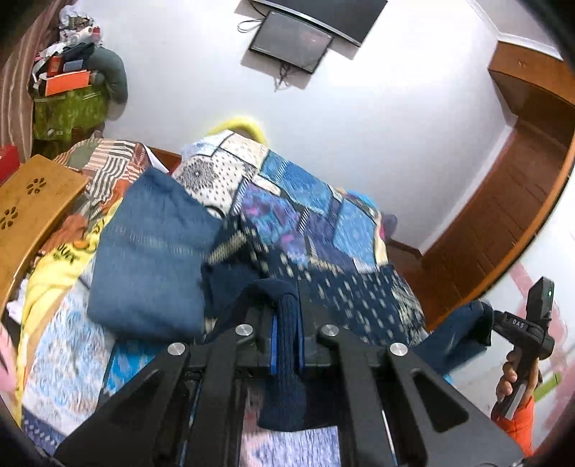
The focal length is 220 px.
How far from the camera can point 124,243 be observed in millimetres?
213

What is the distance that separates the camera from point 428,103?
3.739 feet

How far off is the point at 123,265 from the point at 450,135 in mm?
2041

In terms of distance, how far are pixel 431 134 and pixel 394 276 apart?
58.38 inches

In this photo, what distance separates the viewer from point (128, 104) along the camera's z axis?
38.22 inches

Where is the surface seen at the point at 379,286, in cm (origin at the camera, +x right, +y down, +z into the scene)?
(17.9, 10.7, 39.6)

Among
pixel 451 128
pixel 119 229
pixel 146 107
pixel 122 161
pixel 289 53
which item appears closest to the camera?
pixel 119 229

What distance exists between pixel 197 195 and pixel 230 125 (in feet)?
3.06

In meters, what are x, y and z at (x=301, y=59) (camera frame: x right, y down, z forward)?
(0.073, -0.924, 0.916)

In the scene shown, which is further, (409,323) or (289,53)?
(289,53)

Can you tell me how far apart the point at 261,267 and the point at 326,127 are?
4.107ft

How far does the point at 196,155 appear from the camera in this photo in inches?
19.90

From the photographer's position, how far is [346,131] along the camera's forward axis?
4.252 ft

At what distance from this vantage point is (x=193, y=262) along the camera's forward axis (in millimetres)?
282

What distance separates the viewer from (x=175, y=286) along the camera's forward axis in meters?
0.23

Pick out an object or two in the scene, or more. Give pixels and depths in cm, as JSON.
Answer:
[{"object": "patchwork cloth bedspread", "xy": [306, 201], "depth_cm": 65.9}]

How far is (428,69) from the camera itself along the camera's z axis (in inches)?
37.81

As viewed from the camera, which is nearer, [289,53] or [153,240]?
[153,240]
